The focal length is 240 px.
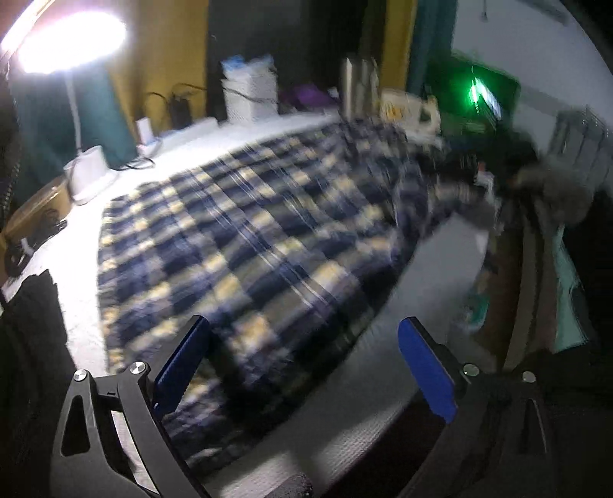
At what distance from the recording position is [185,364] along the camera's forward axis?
0.082m

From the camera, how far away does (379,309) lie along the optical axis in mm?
157

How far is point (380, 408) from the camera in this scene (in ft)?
0.364

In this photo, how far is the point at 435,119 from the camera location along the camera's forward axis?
0.412 meters

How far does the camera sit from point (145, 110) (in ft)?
1.133

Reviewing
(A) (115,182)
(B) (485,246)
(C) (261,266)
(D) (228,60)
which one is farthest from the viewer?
(D) (228,60)

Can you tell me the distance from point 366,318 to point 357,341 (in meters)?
0.017

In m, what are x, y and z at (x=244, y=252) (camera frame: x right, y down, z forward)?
(-0.047, -0.001, 0.172)

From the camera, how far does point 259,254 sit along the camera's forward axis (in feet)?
0.548

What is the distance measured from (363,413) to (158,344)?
0.128 metres

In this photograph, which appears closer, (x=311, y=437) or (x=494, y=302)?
(x=311, y=437)

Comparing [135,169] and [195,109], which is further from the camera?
[195,109]

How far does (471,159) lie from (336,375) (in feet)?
0.817

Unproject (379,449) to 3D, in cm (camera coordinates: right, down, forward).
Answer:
(4.0, 10.9, 9.3)

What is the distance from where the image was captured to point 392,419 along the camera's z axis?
105mm

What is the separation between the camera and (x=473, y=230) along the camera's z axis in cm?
22.6

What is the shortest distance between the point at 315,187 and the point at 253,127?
310 millimetres
